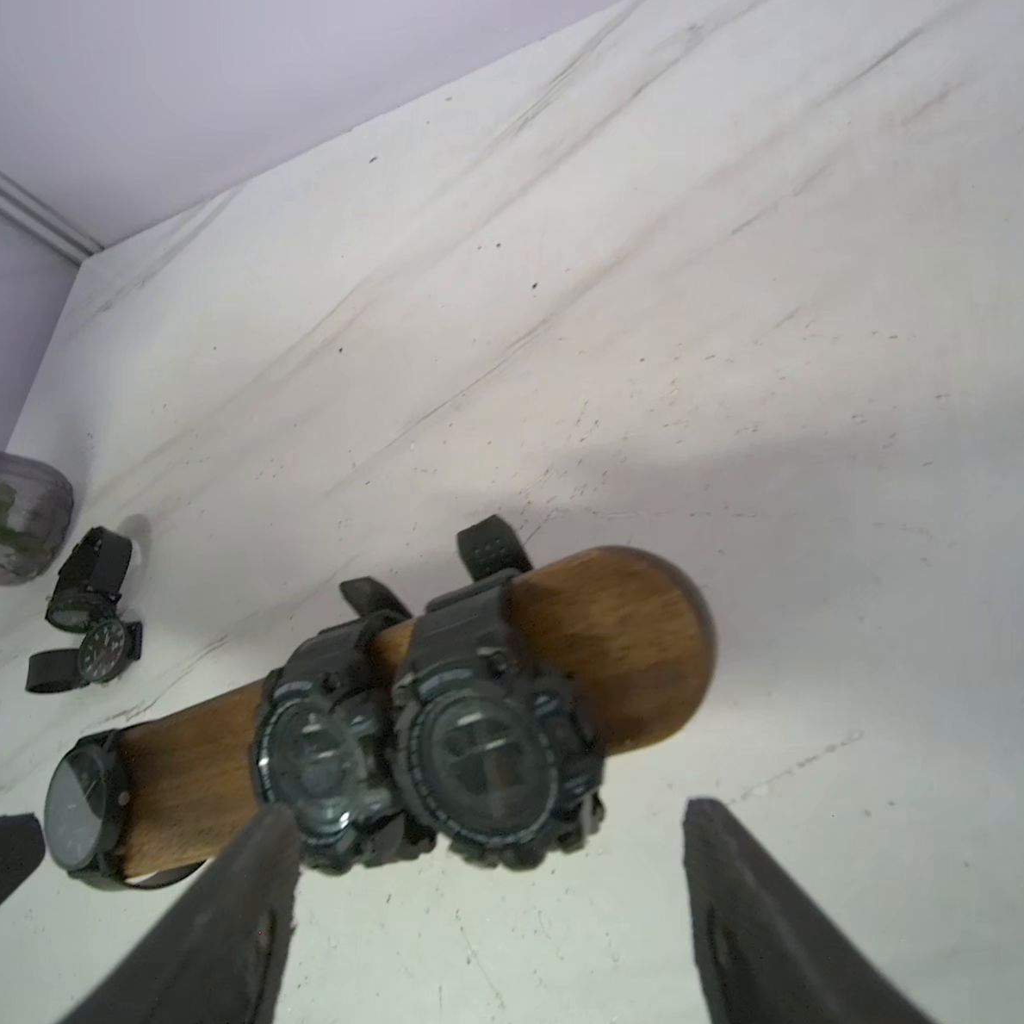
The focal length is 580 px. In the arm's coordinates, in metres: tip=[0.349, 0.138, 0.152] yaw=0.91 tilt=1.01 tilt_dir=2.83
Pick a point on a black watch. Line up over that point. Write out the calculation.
Black watch: at (495, 764)
Where the gripper would land: (584, 827)
Offset right in the picture ≈ -0.018 m
Offset up in the picture ≈ 0.012 m
Picture right, in the arm's axes = (cos(yaw), sin(yaw)) = (cos(0.91), sin(0.91)) = (0.614, 0.790)
Picture up, in the arm's axes = (-sin(yaw), cos(yaw)) = (-0.790, 0.614)
Move = offset right × picture right + offset up × picture up = -0.018 × (0.614, 0.790) + 0.012 × (-0.790, 0.614) = (-0.021, -0.007) m
Goal = tip + move = (0.349, 0.138) + (-0.021, -0.007) = (0.328, 0.131) m
Distance to move = √((-0.021)² + (-0.007)²) = 0.022 m
Already lined up (within 0.02 m)? 0.022 ≥ 0.02, so no
